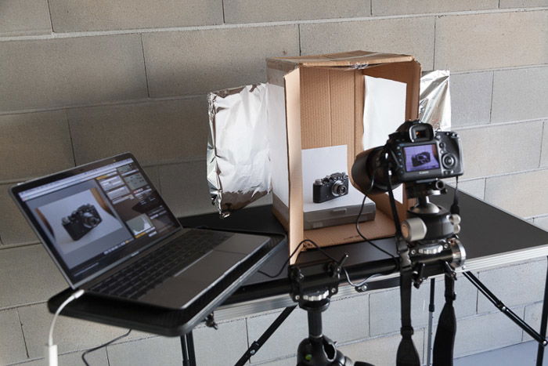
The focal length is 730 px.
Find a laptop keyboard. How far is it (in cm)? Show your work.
Position in the image: (160, 265)
Opposite edges: (96, 291), (229, 233)
Apparent span = √((229 - 96)² + (291 - 233)²) = 145 px
Physical span ≈ 25.5 cm
Depth = focal length × physical span / apparent span = 730 × 25.5 / 145 = 128.4 cm
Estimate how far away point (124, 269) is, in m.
1.276
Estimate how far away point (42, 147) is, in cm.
168.6
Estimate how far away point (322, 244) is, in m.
1.481
